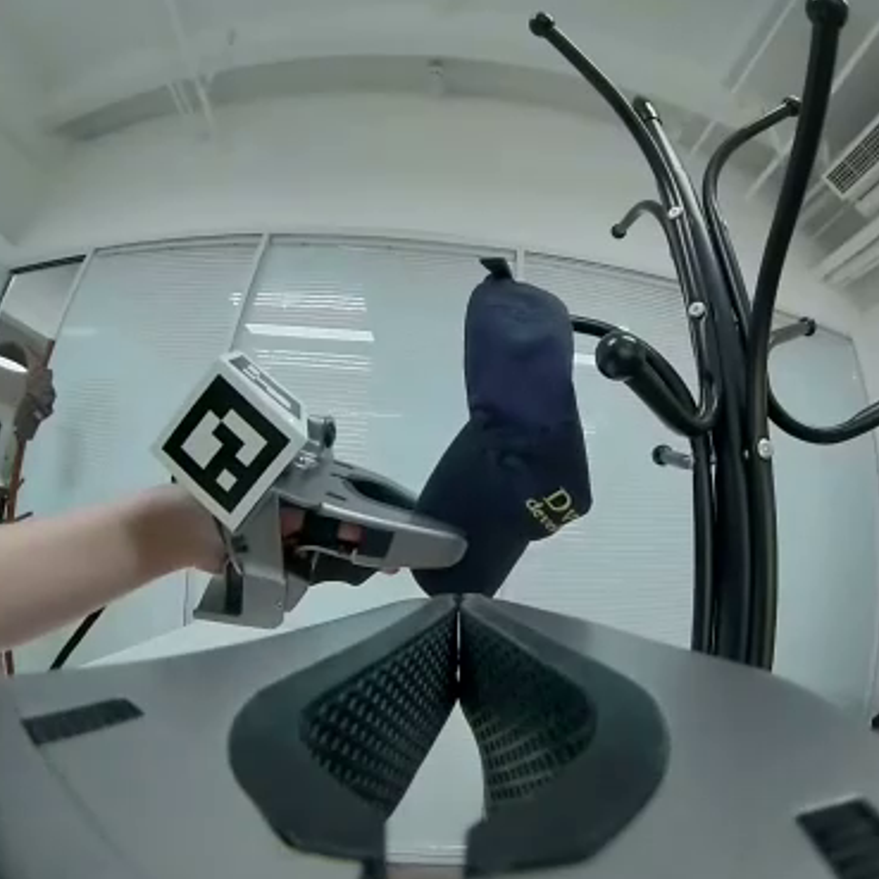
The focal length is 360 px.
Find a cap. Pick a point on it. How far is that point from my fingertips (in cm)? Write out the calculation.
Where the fingertips would meet: at (441, 598), depth ≈ 10.7 cm
Cap: at (513, 479), depth ≈ 21.7 cm
Forward = object depth - fingertip depth = 21.7 - 10.7 = 11.0 cm
Right of the fingertips ≈ 3.7 cm
Down from the fingertips ≈ -2.2 cm
Straight-line distance = √(forward² + right² + down²) = √(11.0² + 3.7² + (-2.2)²) = 11.8 cm
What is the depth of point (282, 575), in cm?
18.8
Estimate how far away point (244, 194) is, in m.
1.336
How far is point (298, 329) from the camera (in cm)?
123.9
